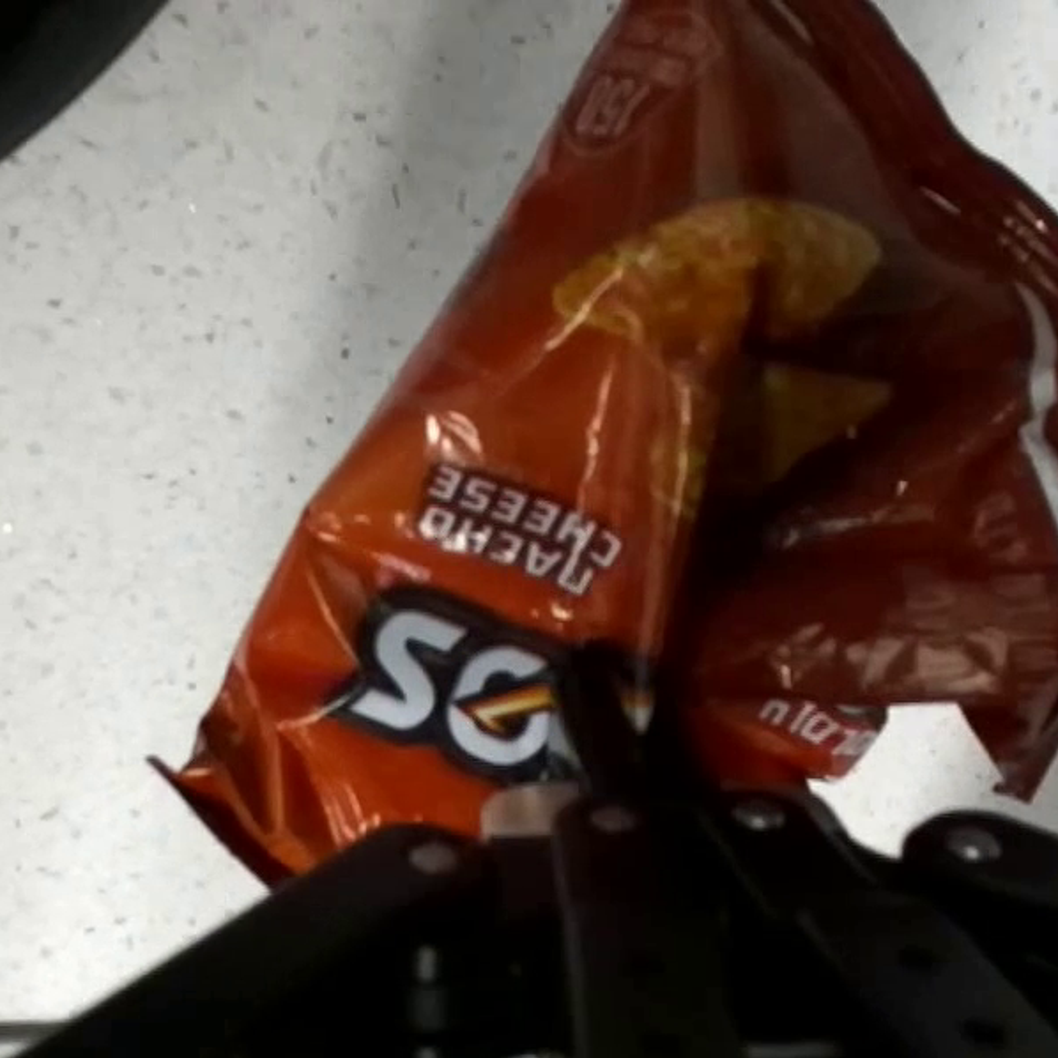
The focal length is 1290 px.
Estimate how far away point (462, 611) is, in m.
0.16
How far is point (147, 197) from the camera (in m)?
0.25
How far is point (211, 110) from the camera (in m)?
0.25
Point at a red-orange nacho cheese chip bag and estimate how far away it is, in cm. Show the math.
Pixel: (747, 448)
Edge pixels: (420, 347), (1051, 744)
Size in pixels = √((1051 - 420)² + (744 - 347)²) = 745 px
Real size ≈ 8.9 cm
Depth = focal length · real size / size in pixels = 1290 · 8.9 / 745 = 15.4 cm
